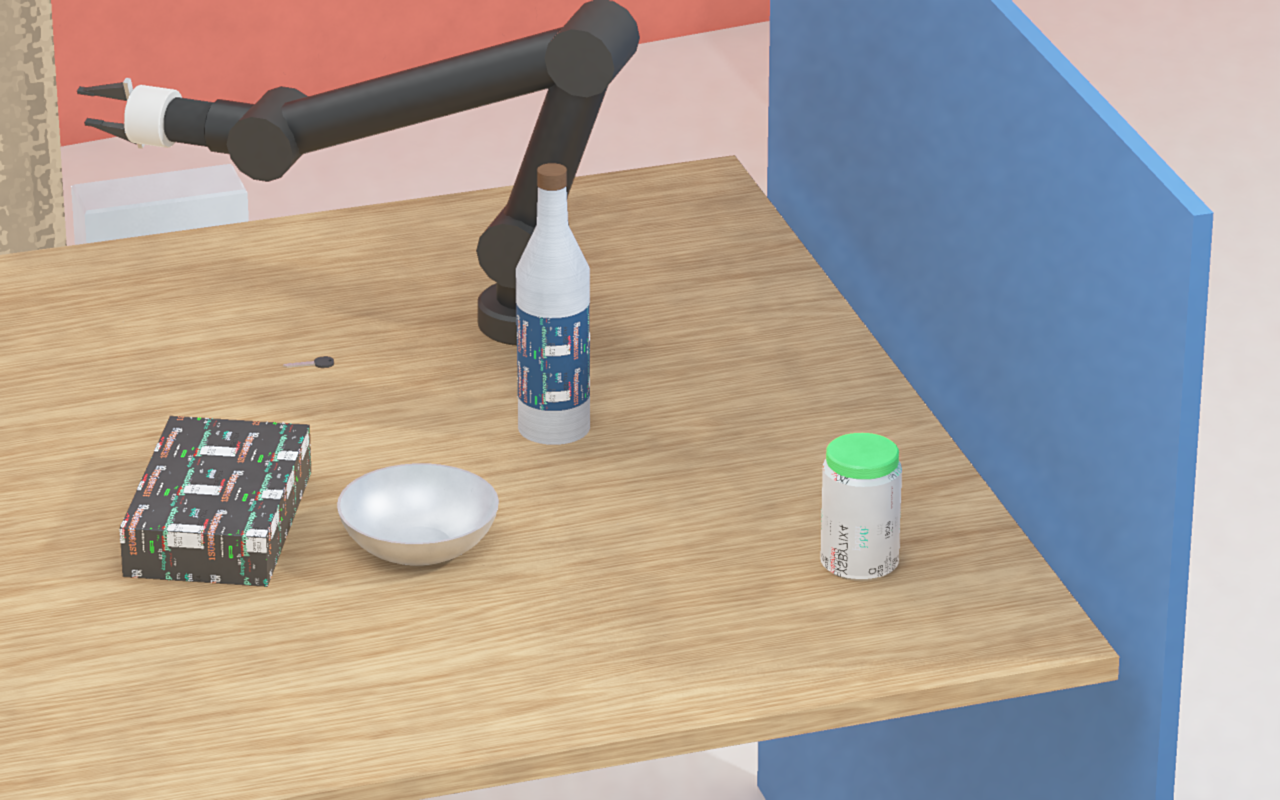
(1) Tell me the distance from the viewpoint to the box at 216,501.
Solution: ~4.64 metres.
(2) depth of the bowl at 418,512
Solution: ~4.71 metres.
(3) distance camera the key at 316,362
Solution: ~5.01 metres.
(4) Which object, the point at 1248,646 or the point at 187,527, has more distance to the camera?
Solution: The point at 1248,646.
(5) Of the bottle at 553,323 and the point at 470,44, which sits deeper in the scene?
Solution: The point at 470,44.
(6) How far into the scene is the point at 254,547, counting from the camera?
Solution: ~4.58 metres.
